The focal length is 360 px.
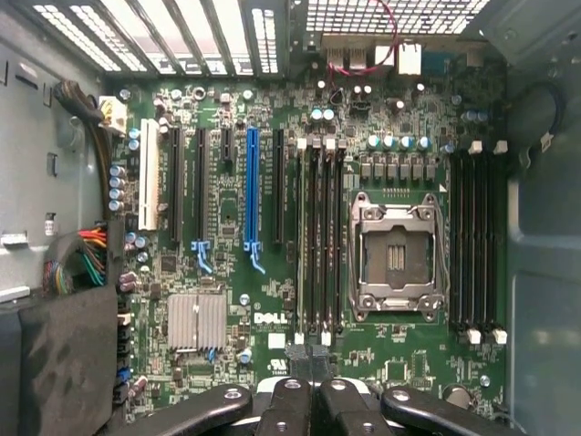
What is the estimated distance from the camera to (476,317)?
28.5cm

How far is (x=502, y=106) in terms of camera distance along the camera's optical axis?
294mm

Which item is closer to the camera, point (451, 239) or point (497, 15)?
point (497, 15)

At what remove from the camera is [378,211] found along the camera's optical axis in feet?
0.945

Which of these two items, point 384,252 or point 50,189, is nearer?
point 50,189

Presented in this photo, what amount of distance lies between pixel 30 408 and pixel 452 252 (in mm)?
292

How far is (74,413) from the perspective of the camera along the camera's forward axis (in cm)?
21.4

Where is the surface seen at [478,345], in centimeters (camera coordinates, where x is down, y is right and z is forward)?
(10.3, 15.3, 28.8)

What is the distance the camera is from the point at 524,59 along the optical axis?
0.238 metres

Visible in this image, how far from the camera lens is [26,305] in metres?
0.182

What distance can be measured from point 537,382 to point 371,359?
11.8 cm

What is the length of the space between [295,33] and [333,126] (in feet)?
0.246

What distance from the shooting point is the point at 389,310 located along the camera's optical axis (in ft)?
0.935

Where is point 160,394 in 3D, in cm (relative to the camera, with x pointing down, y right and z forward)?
(14.2, -10.5, 28.5)

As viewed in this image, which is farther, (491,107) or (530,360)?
(491,107)

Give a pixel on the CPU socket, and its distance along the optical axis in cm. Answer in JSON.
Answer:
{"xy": [395, 255], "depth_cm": 28.9}

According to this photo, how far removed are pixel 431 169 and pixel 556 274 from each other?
113 mm

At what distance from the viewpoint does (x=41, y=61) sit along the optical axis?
22.0 centimetres
